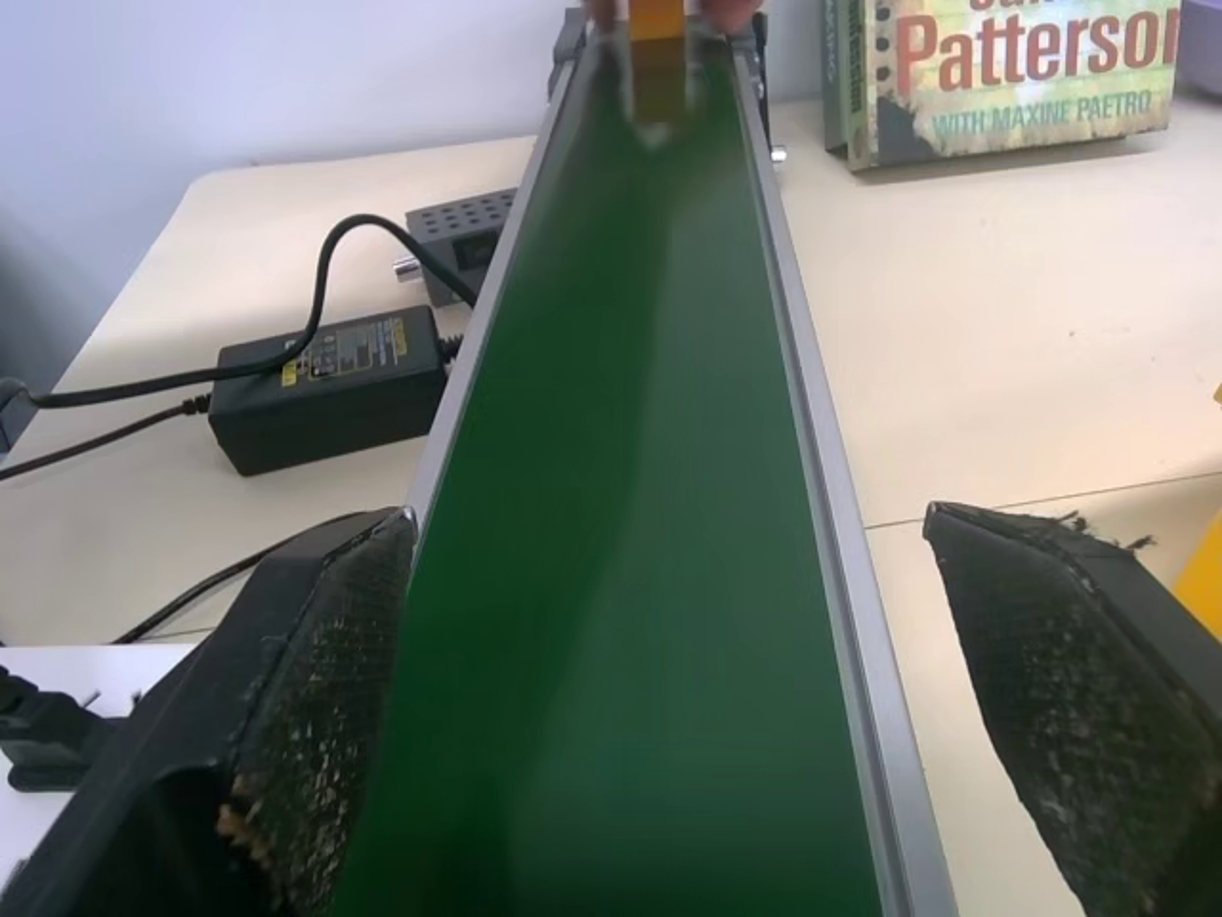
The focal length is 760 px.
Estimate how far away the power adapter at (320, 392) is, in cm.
28.8
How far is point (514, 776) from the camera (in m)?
0.106
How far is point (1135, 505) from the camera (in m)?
0.254
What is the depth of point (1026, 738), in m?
0.079
